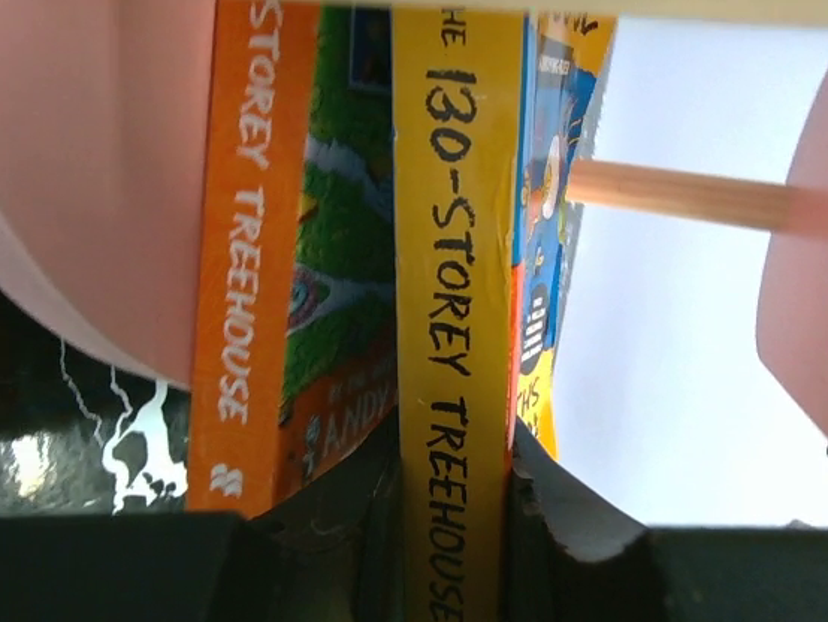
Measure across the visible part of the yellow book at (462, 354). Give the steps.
Actual span ≈ 1.8 cm
Edges: (398, 354), (511, 354)
Span in pixels = 511 - 398 = 113 px
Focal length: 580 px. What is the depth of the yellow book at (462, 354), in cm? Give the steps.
Depth = focal length × actual span / span in pixels = 580 × 1.8 / 113 = 9.2 cm
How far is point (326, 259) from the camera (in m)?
0.117
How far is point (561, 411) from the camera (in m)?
0.882
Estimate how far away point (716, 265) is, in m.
0.761
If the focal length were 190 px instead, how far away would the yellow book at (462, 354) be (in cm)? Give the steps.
Depth = focal length × actual span / span in pixels = 190 × 1.8 / 113 = 3.0 cm
